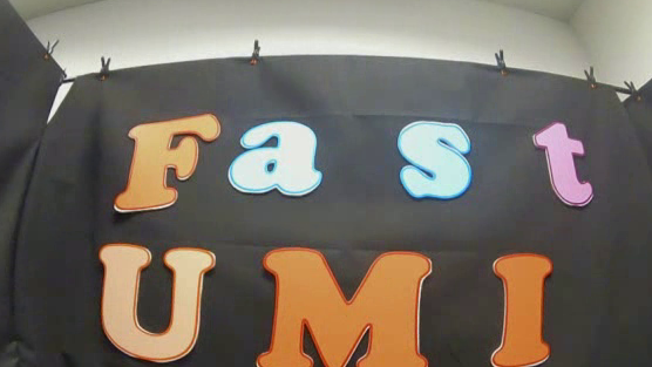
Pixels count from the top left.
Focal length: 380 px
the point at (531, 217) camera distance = 780 mm
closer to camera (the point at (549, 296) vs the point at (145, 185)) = The point at (549, 296)
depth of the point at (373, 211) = 805 mm
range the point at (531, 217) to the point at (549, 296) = 210 mm
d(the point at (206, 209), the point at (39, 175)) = 540 mm
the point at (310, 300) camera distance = 724 mm
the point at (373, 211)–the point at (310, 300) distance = 254 mm
